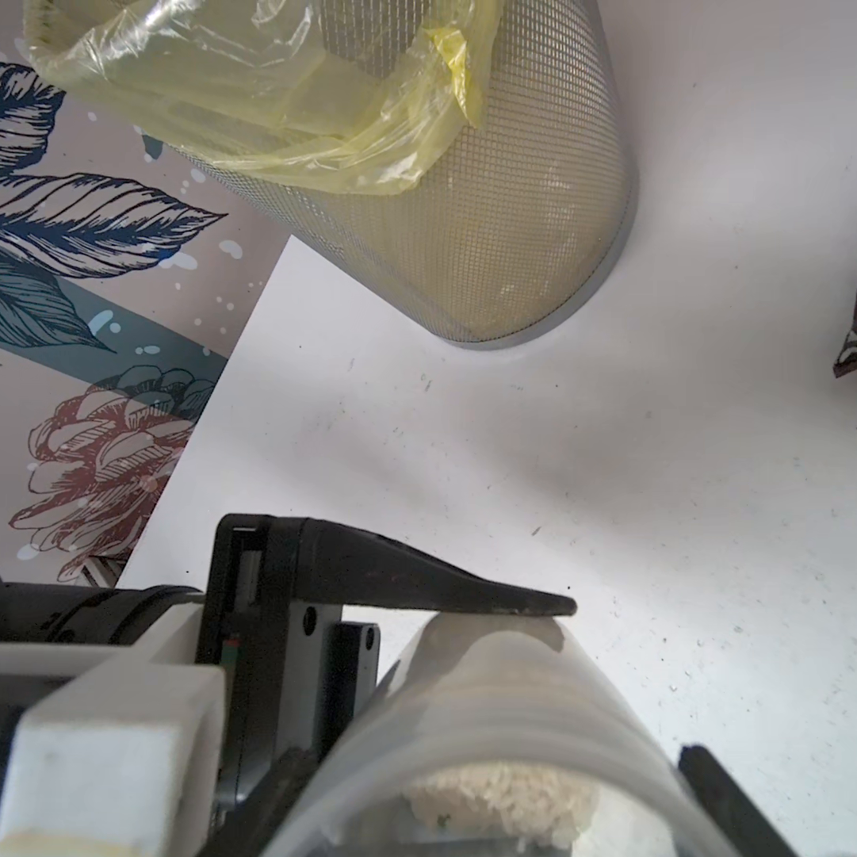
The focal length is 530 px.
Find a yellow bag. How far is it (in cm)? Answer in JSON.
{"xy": [223, 74], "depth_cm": 18.6}
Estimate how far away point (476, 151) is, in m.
0.267
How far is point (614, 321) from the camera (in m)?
0.387
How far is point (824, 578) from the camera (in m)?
0.290
